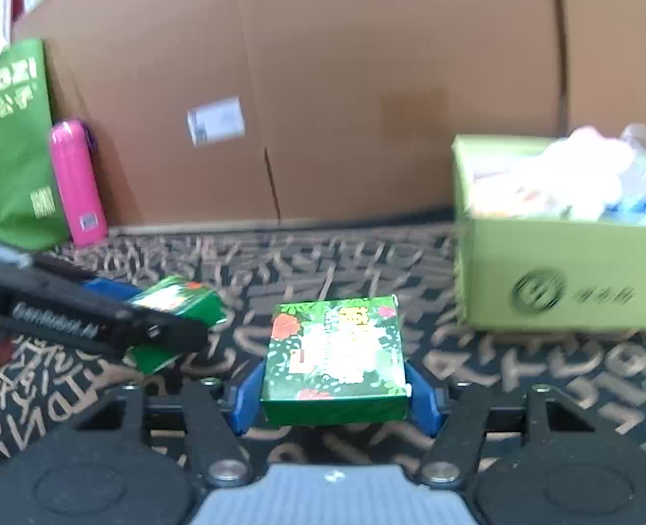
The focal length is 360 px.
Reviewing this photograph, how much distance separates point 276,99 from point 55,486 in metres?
0.446

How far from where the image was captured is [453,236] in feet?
1.330

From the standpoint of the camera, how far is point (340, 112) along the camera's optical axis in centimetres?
40.8

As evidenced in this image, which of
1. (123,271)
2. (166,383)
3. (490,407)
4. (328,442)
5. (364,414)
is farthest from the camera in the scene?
(123,271)

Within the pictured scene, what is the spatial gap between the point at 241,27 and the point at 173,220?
0.313 m

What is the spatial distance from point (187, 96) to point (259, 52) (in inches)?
4.73

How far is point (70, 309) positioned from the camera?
0.133 m

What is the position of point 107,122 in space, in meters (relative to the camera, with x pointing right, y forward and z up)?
(-0.350, 0.482, 0.231)

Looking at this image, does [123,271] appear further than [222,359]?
Yes

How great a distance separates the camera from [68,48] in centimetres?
42.4

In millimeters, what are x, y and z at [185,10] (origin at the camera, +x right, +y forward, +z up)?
(-184, 369, 336)

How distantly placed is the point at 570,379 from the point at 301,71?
0.414 meters

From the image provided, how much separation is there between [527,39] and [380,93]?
0.189 m

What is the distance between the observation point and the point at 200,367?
266 millimetres

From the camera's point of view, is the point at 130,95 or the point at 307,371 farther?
the point at 130,95

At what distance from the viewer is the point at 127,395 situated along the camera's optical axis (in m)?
0.079

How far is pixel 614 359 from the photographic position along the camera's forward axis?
20.4 centimetres

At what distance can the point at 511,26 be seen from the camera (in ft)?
0.982

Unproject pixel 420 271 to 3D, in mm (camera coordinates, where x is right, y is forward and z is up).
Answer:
(97, 352, -8)

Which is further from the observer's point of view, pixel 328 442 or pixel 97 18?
pixel 97 18

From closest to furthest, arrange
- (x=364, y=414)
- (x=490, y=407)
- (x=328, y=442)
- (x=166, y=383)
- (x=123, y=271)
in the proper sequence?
(x=490, y=407)
(x=364, y=414)
(x=328, y=442)
(x=166, y=383)
(x=123, y=271)

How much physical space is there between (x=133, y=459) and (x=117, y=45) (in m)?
0.583

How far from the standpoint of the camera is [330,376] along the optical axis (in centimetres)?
11.8
